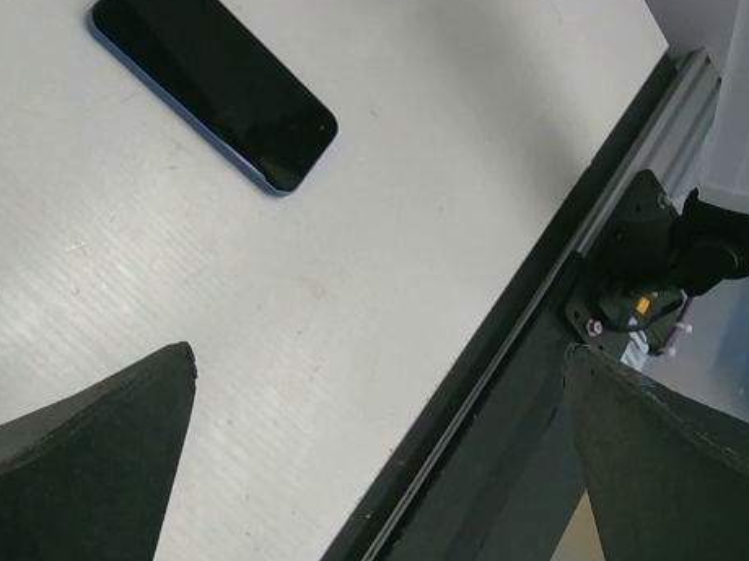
> Is the phone @ x=158, y=21 further left than the gripper is? Yes or no?
yes
> How far must I push the gripper forward so the fingertips line up with the phone @ x=158, y=21? Round it. Spell it out.
twenty-six centimetres
